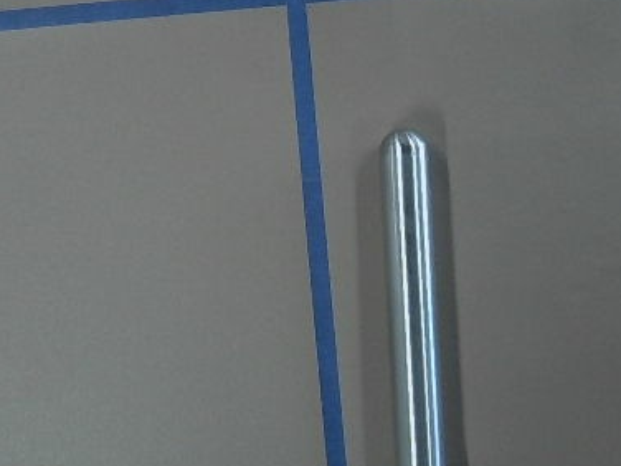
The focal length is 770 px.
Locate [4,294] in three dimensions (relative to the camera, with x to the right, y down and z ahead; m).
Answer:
(-0.156, 0.031, 0.394)

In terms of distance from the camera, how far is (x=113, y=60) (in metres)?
0.381

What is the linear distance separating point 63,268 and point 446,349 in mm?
199

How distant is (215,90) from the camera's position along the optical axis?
38.2cm

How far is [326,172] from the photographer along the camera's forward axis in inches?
15.23

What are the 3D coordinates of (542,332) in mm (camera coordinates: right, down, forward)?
(118, 50, 396)

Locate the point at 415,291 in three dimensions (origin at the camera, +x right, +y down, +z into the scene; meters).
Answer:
(0.051, 0.028, 0.378)

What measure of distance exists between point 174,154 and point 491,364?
193 mm

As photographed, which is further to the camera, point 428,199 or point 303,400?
point 303,400

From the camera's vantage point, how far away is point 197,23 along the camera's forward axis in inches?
14.91

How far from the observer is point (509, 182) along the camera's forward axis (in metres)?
0.387

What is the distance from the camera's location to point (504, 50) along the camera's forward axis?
1.247ft

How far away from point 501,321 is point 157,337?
17.5cm

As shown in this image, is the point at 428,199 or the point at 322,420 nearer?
the point at 428,199

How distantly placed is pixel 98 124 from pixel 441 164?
17.5 cm

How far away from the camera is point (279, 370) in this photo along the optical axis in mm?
398

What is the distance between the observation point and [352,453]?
0.402m

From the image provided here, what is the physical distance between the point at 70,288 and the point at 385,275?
0.526 ft

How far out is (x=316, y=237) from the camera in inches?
15.37

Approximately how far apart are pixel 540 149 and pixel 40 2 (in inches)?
10.32
